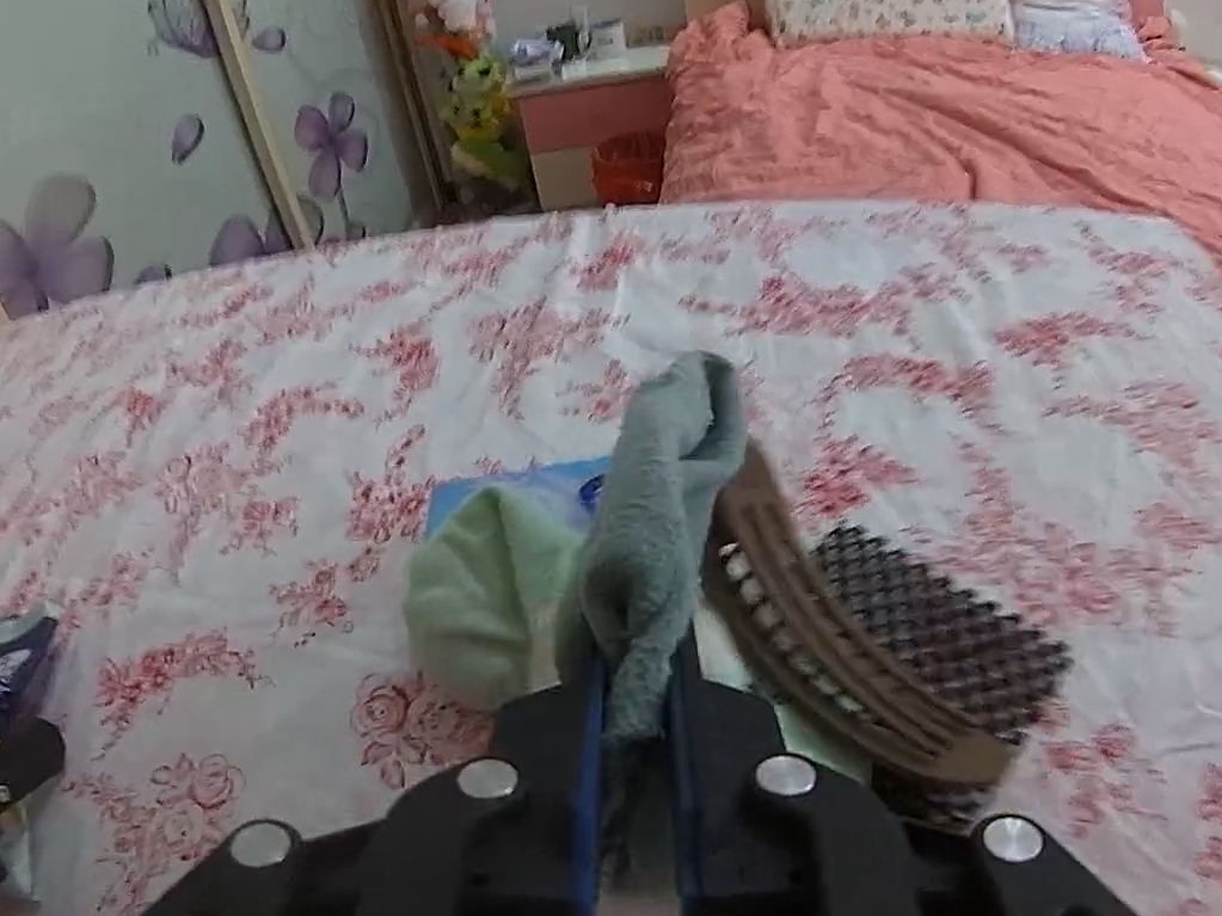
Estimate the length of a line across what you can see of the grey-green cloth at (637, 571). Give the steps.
True size ≈ 2.0 cm
Edges: (581, 555), (698, 590)
Size in the image = √((698 - 581)² + (590 - 555)²) = 122 px
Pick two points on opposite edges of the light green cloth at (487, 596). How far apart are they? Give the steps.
True size ≈ 5.3 cm
Edges: (467, 703), (508, 488)
Size in the image = √((508 - 467)² + (703 - 488)²) = 219 px
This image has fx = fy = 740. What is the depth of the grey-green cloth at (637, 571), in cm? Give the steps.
Depth = focal length × true size / size in the image = 740 × 2.0 / 122 = 12.1 cm
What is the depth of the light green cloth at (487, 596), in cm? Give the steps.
Depth = focal length × true size / size in the image = 740 × 5.3 / 219 = 17.9 cm
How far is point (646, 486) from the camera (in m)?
0.12
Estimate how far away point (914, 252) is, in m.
0.31
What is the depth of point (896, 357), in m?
0.26
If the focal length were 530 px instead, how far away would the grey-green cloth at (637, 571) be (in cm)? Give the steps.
Depth = focal length × true size / size in the image = 530 × 2.0 / 122 = 8.7 cm
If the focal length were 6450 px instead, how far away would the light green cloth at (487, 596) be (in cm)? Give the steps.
Depth = focal length × true size / size in the image = 6450 × 5.3 / 219 = 156.1 cm
